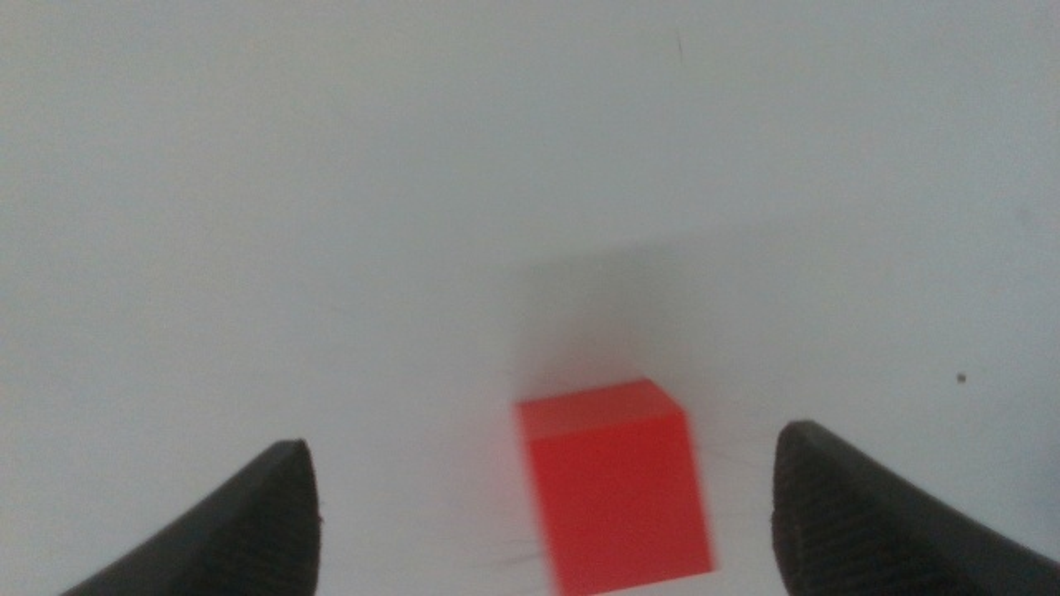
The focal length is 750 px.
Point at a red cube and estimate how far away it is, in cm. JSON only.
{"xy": [616, 482], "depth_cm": 20.1}
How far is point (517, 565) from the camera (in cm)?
26.1
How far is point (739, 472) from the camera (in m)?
0.265
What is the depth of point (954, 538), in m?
0.081
